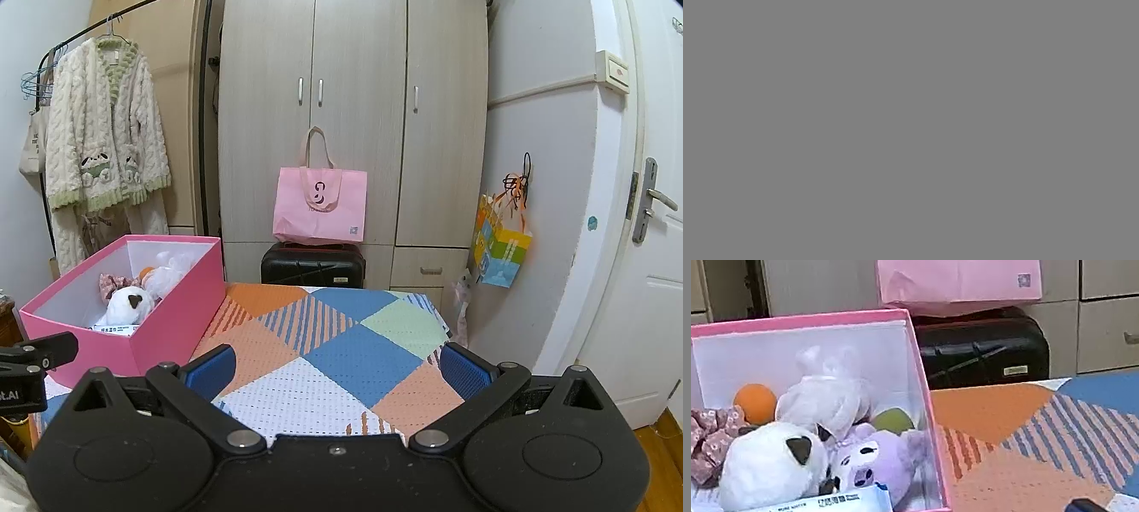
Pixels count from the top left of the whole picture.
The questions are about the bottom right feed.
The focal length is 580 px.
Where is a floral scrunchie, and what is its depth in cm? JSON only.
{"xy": [703, 438], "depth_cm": 45.0}
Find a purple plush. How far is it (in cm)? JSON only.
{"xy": [877, 461], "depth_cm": 40.0}
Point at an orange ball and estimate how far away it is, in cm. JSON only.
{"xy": [755, 400], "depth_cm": 50.8}
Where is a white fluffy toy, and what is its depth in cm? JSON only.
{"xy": [768, 468], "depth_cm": 37.7}
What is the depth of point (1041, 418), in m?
0.53
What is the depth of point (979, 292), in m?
1.09
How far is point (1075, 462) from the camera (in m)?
0.46
